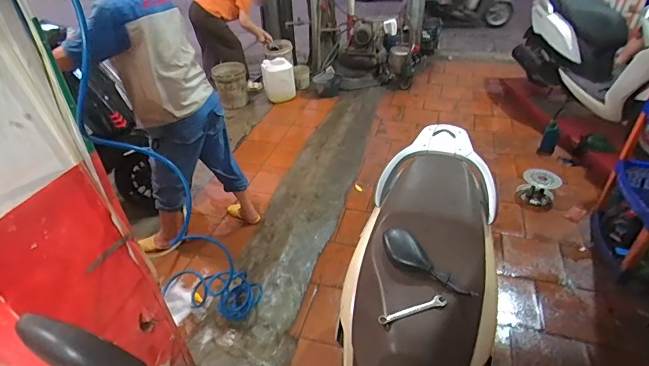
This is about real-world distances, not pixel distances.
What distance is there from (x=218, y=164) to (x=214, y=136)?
0.163 m

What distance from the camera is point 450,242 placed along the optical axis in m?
1.052

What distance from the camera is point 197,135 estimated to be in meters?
1.866

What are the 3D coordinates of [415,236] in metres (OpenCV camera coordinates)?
(0.258, 0.150, 1.072)

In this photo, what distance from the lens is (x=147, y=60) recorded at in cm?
151.8

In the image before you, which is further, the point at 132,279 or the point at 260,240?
the point at 260,240

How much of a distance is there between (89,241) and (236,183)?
1169 mm

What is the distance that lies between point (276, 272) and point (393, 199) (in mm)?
960

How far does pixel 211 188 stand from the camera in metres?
2.744

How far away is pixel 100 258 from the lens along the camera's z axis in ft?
3.357

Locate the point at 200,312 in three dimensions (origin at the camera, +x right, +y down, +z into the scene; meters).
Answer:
(-0.619, 0.647, 1.893)

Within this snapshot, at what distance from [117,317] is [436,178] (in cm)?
106.3

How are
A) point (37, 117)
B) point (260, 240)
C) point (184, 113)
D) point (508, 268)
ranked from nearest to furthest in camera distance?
point (37, 117) → point (184, 113) → point (508, 268) → point (260, 240)

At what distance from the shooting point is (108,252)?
1046 millimetres

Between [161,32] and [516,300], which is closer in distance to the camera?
[161,32]

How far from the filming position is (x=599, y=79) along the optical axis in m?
2.286

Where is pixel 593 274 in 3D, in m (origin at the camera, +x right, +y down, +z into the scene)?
(1.336, 0.454, 1.886)

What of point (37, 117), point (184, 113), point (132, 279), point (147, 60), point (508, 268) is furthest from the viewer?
point (508, 268)

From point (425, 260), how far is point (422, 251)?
2.6 cm

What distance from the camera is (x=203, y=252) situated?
2.192m

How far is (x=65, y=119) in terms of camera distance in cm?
86.9

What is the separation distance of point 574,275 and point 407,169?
1243 millimetres
